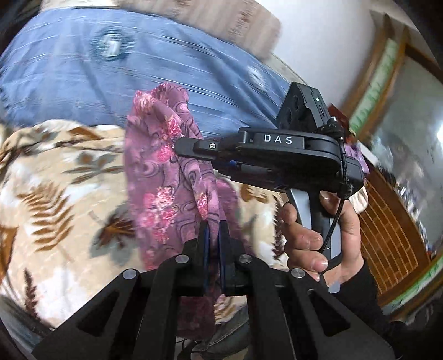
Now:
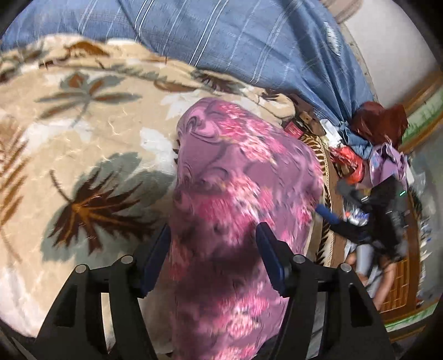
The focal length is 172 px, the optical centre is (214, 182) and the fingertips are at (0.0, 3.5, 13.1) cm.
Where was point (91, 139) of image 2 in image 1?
[110, 194]
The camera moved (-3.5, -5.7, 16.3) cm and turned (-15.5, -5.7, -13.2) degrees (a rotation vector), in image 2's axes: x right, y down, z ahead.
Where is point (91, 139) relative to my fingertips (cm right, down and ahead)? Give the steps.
In image 1: (110, 194)
Lens distortion: significant, but it mostly cancels in the depth
Corrected for the turn = (110, 194) rotated by (15.5, 5.7, 13.2) degrees = (134, 126)
Disparity in x = 134 − 91 = 43 px
Pixels from centre = 134 − 214 = -80 px
Depth = (focal length × move right − pixels from centre × move ahead) ÷ disparity = (172 × (-3.5) − (-80) × 16.3) ÷ 43 = (-602 − (-1304)) ÷ 43 = 702 ÷ 43 = 16.3 cm
Right of the camera ≈ -14.8 cm
Down from the camera ≈ -5.0 cm
From the fingertips = (right, down, depth) − fingertips = (-14.8, -5.0, 16.3) − (0.0, 3.5, 13.1) = (-14.8, -8.5, 3.2) cm
Between the fingers? no
